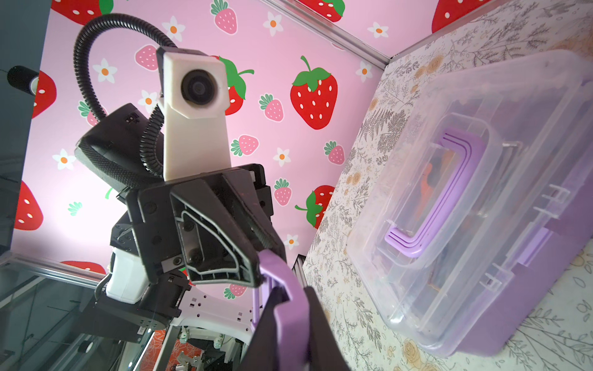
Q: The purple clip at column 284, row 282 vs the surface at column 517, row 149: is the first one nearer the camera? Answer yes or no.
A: yes
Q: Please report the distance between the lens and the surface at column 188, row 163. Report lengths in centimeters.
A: 15.3cm
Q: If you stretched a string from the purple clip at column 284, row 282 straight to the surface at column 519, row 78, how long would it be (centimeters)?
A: 23.1cm
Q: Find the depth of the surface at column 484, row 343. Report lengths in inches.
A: 8.1in
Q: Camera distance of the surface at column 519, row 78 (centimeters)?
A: 16.5cm
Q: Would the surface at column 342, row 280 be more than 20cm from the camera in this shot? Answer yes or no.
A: yes
